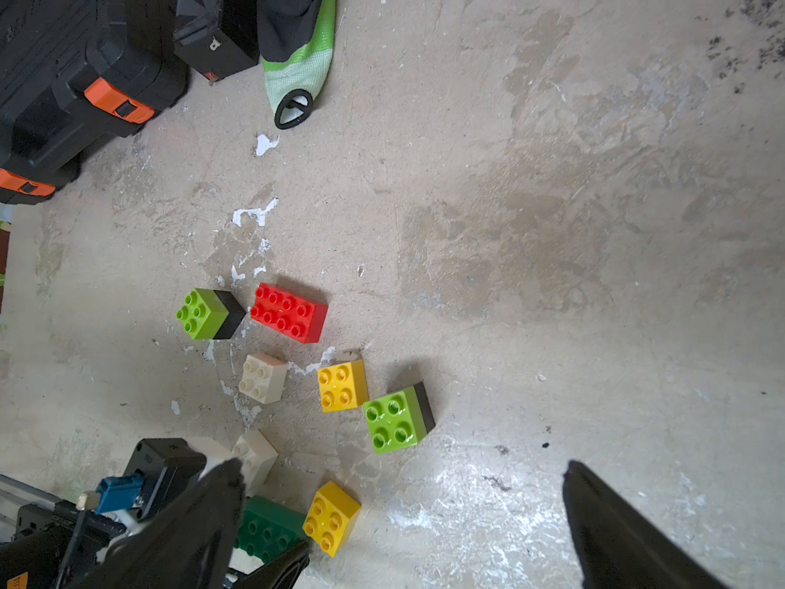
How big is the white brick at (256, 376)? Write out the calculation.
True size ≈ 3.8 cm
Opposite edges: (242, 373), (283, 383)
Size in pixels = √((283 - 242)² + (383 - 373)²) = 42 px
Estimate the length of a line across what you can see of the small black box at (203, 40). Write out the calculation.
True size ≈ 7.9 cm
Opposite edges: (173, 40), (256, 40)
Size in pixels = 256 - 173 = 83 px
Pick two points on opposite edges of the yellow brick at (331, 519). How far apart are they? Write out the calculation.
True size ≈ 3.5 cm
Opposite edges: (312, 504), (350, 533)
Size in pixels = √((350 - 312)² + (533 - 504)²) = 48 px
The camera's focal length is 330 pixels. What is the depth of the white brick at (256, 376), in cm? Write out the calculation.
Depth = focal length · true size / size in pixels = 330 · 3.8 / 42 = 29.9 cm
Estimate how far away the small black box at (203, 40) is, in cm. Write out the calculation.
Depth = focal length · true size / size in pixels = 330 · 7.9 / 83 = 31.4 cm
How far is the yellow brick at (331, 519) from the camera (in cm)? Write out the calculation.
Depth = focal length · true size / size in pixels = 330 · 3.5 / 48 = 24.1 cm
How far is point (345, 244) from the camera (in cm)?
28.6
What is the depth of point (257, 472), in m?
0.280
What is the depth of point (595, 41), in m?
0.220
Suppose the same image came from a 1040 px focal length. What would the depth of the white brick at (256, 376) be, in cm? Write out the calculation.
Depth = focal length · true size / size in pixels = 1040 · 3.8 / 42 = 94.1 cm
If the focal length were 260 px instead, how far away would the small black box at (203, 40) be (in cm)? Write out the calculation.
Depth = focal length · true size / size in pixels = 260 · 7.9 / 83 = 24.7 cm
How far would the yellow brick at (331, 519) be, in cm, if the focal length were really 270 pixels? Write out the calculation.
Depth = focal length · true size / size in pixels = 270 · 3.5 / 48 = 19.7 cm
